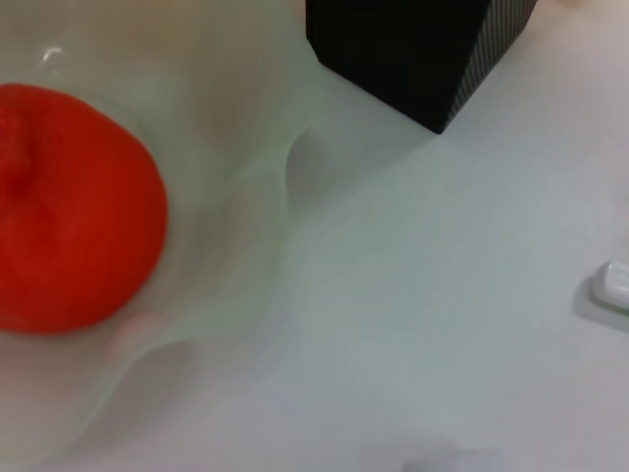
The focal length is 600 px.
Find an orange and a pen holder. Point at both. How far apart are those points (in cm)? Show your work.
Orange: pixel (69, 206), depth ~ 18.8 cm
Pen holder: pixel (413, 50), depth ~ 21.7 cm
Offset in the image plane ~ 12.6 cm
Depth offset = 21.7 - 18.8 = 2.9 cm
Distance = sqrt(offset in the image plane**2 + depth offset**2) = sqrt(12.6**2 + 2.9**2) = 12.9 cm
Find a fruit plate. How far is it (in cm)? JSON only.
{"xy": [247, 197], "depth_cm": 21.0}
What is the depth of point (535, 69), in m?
0.269
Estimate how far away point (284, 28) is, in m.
0.210
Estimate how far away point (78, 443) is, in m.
0.212
